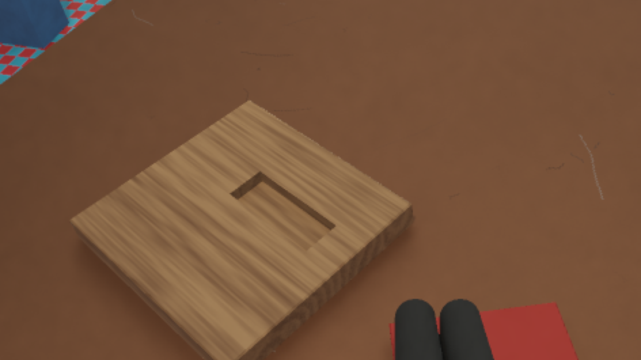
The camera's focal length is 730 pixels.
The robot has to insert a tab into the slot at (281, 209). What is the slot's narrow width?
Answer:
1.2 cm
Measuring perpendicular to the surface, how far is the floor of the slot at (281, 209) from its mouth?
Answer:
0.5 cm
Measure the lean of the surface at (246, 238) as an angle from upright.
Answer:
90 deg
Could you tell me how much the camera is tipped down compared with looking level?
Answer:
46 deg
